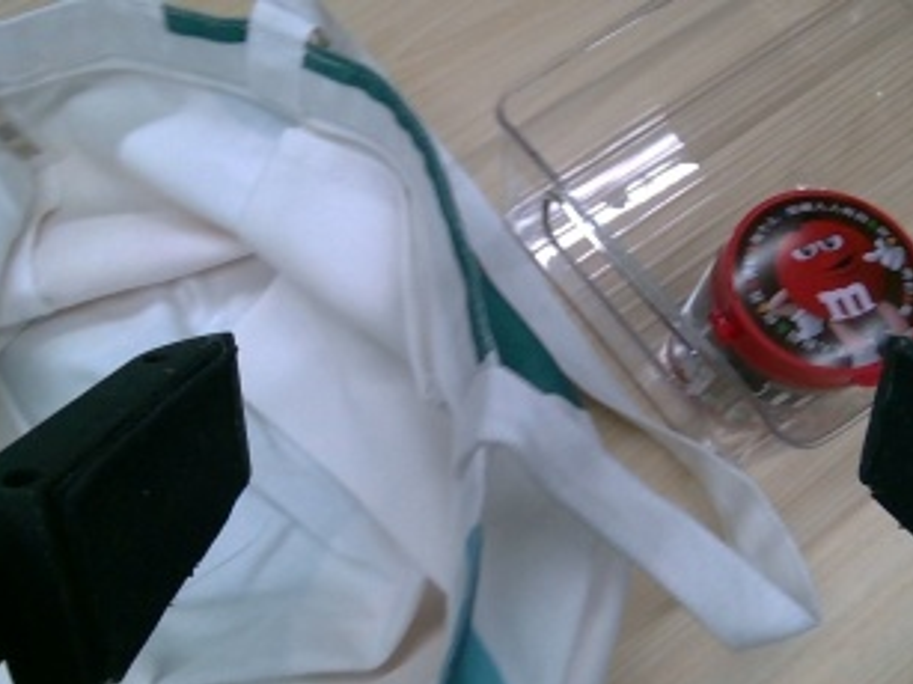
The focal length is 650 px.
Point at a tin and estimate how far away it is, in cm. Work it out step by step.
Pixel: (819, 286)
Edge pixels: (747, 376), (883, 214)
Size in pixels = √((883 − 747)² + (376 − 214)²) = 212 px
Real size ≈ 6.7 cm
Distance = focal length × real size ÷ size in pixels = 650 × 6.7 ÷ 212 = 20.5 cm
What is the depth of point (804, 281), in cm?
19.8
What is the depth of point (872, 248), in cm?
20.2
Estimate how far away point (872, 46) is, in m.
0.329
